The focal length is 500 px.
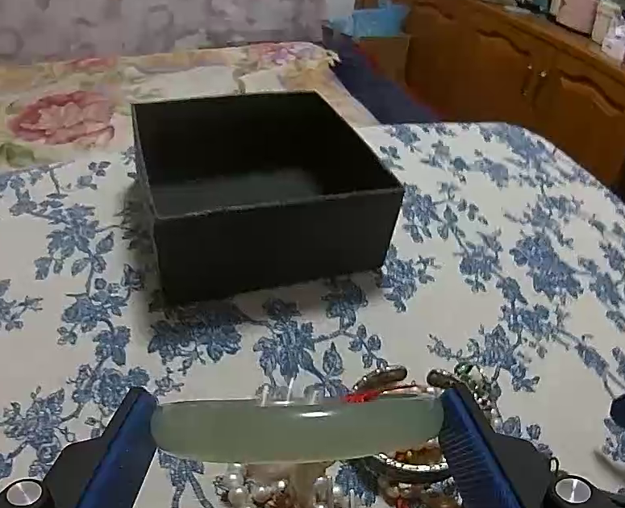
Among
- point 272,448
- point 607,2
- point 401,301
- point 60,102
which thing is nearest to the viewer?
point 272,448

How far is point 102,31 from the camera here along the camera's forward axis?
1.792 m

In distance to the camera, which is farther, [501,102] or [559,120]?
[501,102]

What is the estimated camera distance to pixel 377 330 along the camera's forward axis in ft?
0.831

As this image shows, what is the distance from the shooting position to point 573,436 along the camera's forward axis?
212 mm

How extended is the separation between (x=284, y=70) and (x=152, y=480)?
1.265 m

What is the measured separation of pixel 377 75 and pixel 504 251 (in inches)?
44.48

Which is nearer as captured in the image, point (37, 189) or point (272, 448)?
point (272, 448)

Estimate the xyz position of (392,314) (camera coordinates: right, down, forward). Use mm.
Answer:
(43, 32, 263)

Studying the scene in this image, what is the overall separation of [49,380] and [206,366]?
76 millimetres

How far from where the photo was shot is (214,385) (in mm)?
214

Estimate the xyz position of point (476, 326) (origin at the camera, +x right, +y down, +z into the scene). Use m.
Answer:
(0.091, 0.040, 0.263)

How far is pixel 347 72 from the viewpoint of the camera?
1.338 meters

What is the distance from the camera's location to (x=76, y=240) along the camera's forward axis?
0.897 ft

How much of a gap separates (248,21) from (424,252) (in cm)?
205.1

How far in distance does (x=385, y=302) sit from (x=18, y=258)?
21.5 cm

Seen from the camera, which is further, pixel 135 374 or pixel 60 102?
pixel 60 102

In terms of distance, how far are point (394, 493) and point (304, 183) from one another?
0.225m

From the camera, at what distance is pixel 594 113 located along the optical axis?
4.072 feet

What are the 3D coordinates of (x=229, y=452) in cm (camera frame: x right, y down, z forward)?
(-1.8, 4.4, 10.4)

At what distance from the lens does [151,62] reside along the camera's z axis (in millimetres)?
1256

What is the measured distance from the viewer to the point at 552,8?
153.6 centimetres

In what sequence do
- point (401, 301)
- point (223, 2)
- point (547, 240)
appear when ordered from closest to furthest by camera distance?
point (401, 301) → point (547, 240) → point (223, 2)
